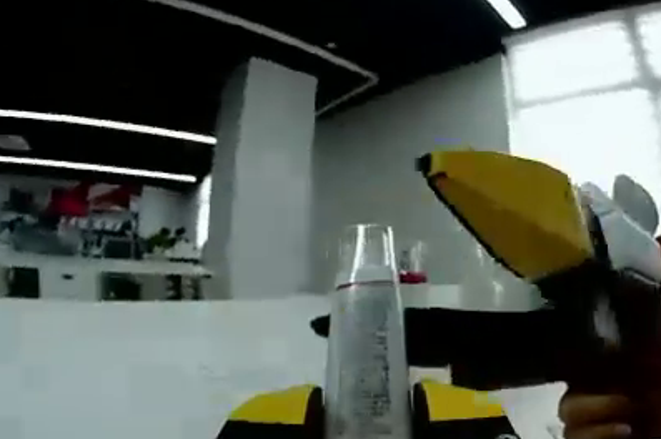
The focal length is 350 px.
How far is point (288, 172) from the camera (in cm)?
298.0
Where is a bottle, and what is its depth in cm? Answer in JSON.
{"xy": [368, 403], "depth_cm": 9.8}
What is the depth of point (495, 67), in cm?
252.1
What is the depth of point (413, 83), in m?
3.20
